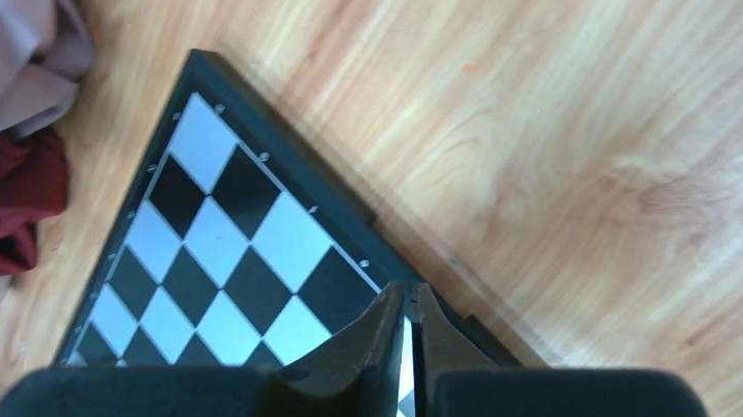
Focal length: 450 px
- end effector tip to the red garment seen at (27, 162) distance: 25.4 centimeters
